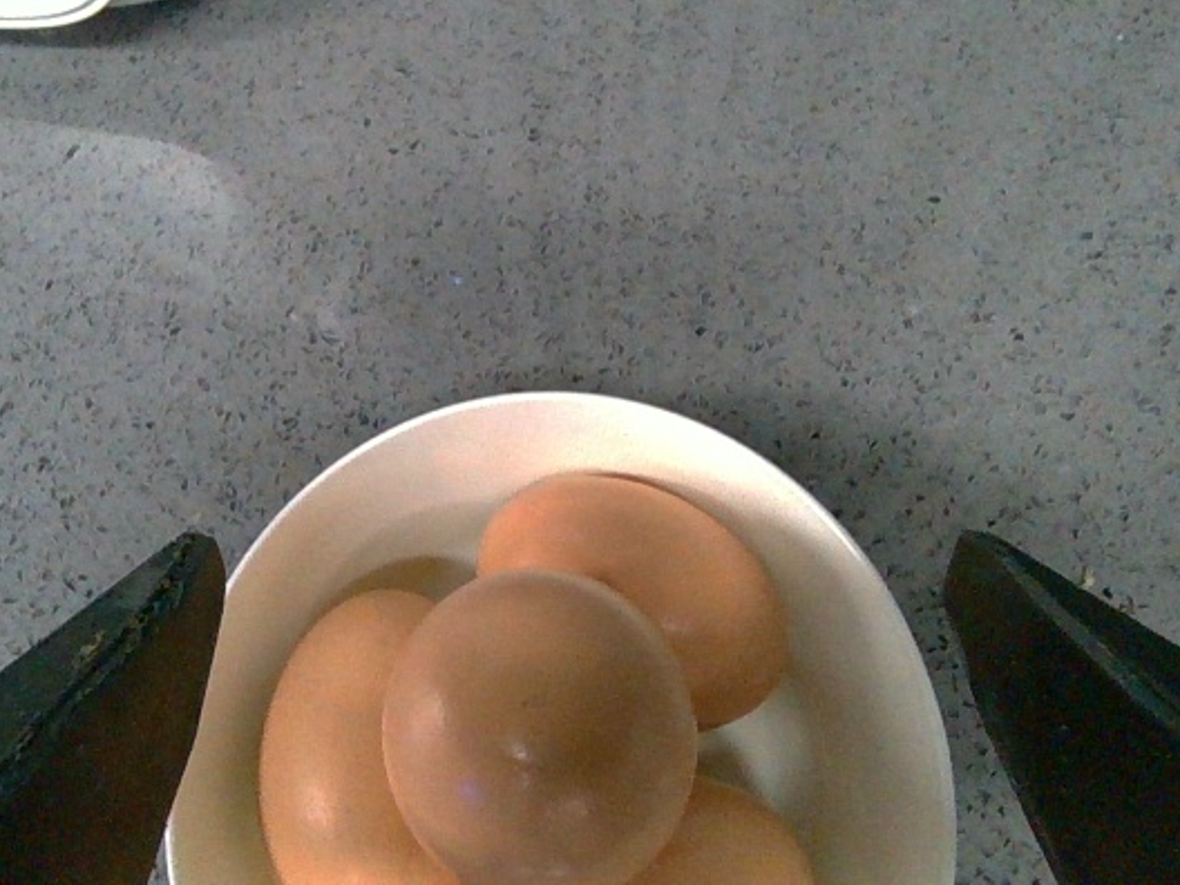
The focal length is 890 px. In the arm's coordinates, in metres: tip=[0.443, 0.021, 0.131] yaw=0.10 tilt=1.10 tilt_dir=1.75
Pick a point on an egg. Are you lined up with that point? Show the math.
Egg: pixel (539, 716)
Spot straight below the gripper: (573, 595)
Offset right in the picture ≈ -0.004 m
Offset up in the picture ≈ -0.014 m
Picture right, in the arm's axes = (cos(yaw), sin(yaw)) = (cos(0.10), sin(0.10)) = (0.995, 0.100)
Picture up, in the arm's axes = (-sin(yaw), cos(yaw)) = (-0.100, 0.995)
Move = offset right × picture right + offset up × picture up = -0.004 × (0.995, 0.100) + (-0.014) × (-0.100, 0.995) = (-0.003, -0.014) m
Target = tip + move = (0.443, 0.021) + (-0.003, -0.014) = (0.440, 0.007) m
Distance to move = √((-0.003)² + (-0.014)²) = 0.014 m
Lined up (within 0.02 m)? 0.014 < 0.02, so yes
